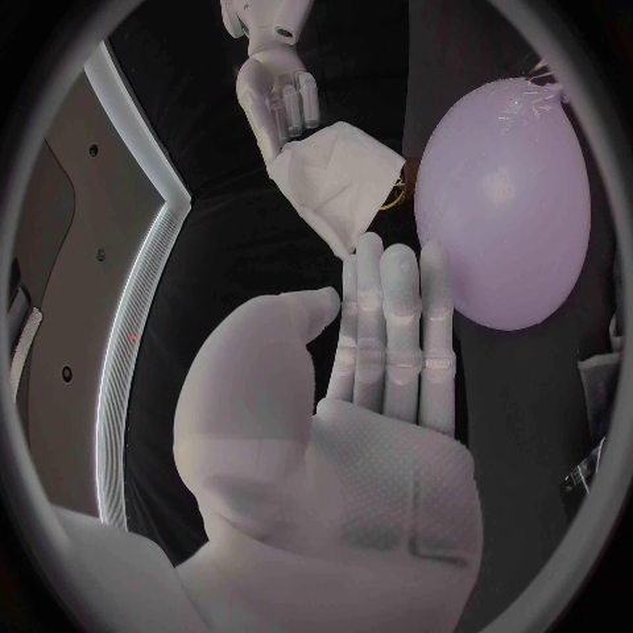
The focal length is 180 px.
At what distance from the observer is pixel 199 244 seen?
1063mm

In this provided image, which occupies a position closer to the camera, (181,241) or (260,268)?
(260,268)

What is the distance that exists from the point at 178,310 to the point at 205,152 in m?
0.946

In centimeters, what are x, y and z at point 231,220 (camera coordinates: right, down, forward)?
(-56.3, -50.2, 102.7)

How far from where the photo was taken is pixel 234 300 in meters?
0.822

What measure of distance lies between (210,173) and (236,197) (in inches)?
13.95

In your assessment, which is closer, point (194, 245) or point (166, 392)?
point (166, 392)

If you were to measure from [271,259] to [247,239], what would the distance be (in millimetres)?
232

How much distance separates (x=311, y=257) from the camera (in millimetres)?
766

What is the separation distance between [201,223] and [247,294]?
0.830 meters

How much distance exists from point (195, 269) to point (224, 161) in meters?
0.679

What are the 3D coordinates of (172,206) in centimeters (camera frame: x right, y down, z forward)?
(-122.7, -74.5, 110.3)

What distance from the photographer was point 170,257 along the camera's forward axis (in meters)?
1.160

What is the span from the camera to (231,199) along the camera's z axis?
1.111m

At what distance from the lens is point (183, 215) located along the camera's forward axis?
123.3cm

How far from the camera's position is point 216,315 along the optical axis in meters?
0.828

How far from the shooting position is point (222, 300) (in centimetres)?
84.7

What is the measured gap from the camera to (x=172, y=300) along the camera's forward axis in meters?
0.987

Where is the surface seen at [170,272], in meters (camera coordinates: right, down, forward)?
(-1.138, -0.276, 1.096)

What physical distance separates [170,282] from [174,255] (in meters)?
0.233
